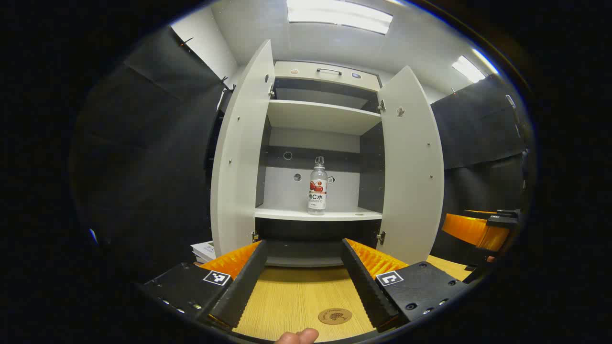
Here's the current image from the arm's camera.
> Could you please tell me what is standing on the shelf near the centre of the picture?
A clear bottle
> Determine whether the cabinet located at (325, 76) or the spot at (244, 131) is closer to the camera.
The spot at (244, 131)
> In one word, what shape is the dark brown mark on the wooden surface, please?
Round
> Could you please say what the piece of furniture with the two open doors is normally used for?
Storing things
